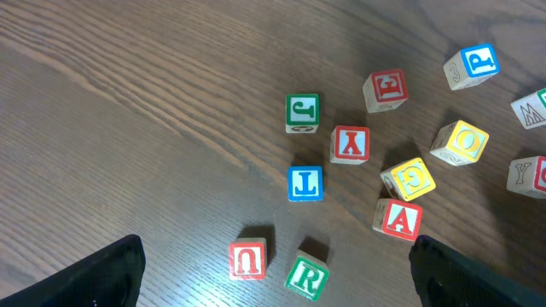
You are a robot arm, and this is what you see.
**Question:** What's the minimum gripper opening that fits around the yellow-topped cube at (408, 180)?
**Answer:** Roughly 0.04m.

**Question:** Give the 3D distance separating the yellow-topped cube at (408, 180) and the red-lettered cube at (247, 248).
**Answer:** Roughly 0.15m.

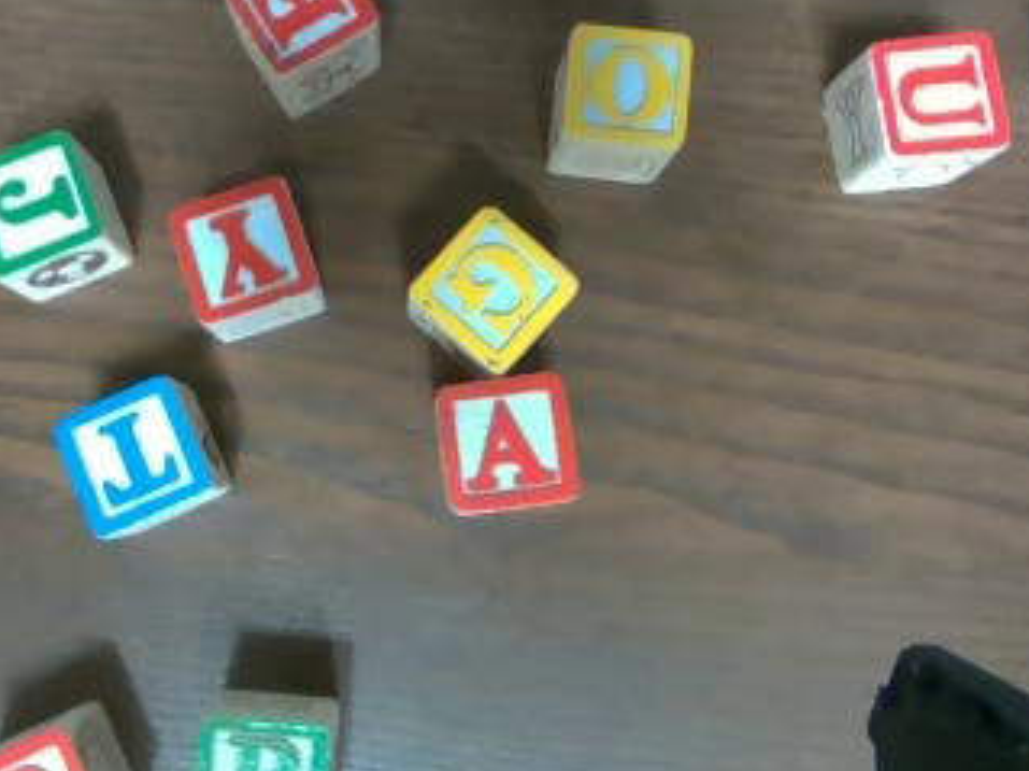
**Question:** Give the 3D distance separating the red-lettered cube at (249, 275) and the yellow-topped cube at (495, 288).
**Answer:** Roughly 0.06m.

